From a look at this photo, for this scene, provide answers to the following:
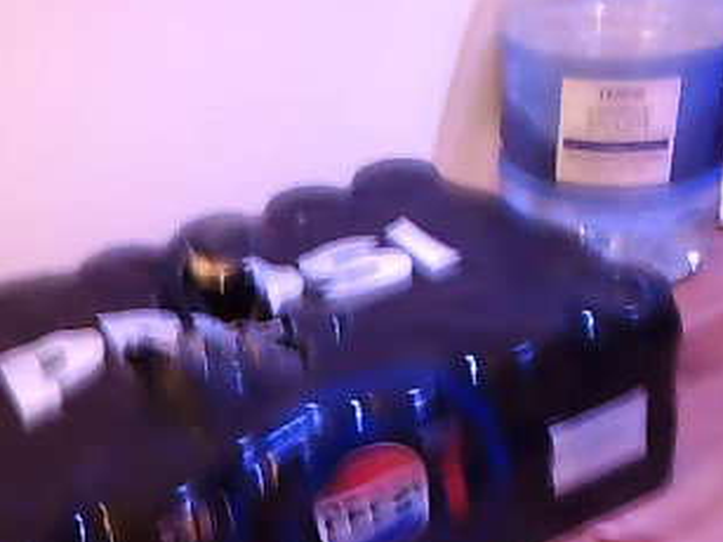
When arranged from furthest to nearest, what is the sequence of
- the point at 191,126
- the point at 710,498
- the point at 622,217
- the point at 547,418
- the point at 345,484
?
the point at 622,217 → the point at 191,126 → the point at 710,498 → the point at 547,418 → the point at 345,484

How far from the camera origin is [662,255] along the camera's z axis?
0.773 meters

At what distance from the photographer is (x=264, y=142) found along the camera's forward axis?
711mm

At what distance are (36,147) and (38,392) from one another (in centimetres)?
19.0

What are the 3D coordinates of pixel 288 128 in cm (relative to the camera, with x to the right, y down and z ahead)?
(-4.9, -9.4, 71.7)

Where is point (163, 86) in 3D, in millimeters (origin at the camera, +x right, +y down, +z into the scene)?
(-121, -113, 657)

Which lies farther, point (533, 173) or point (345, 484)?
point (533, 173)

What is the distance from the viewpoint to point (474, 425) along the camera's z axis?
50.0 cm

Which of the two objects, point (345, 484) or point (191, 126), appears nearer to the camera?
point (345, 484)

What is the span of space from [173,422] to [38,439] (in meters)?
0.061

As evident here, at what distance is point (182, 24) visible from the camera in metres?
0.650

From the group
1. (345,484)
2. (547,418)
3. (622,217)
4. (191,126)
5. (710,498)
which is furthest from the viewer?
(622,217)

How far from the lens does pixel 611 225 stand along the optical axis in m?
0.750

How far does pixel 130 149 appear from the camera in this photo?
659mm

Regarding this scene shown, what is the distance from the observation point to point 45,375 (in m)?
0.505

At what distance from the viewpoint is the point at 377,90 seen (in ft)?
2.455

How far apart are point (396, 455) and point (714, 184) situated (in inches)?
15.04

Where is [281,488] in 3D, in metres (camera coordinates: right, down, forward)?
(-0.034, 0.093, 0.451)

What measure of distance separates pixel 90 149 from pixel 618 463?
353mm

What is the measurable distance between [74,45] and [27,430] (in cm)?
25.1

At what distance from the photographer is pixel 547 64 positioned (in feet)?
2.337

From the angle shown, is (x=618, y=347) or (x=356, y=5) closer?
(x=618, y=347)

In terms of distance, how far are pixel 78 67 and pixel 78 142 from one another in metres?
0.045
